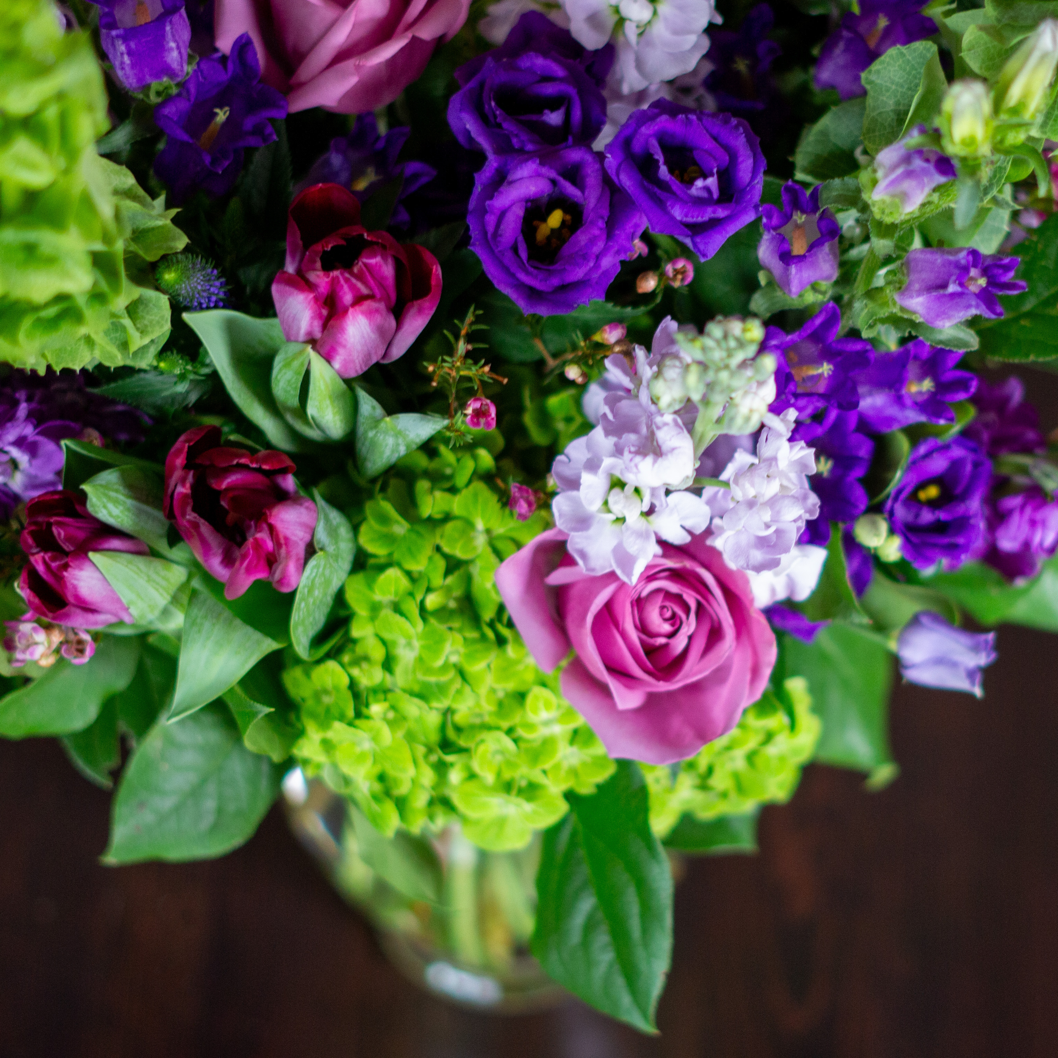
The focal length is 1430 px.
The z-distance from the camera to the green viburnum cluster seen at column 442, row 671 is 43.9 cm.
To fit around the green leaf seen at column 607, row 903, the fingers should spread 4.7 cm.
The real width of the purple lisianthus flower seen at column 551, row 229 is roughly 4.8 cm.
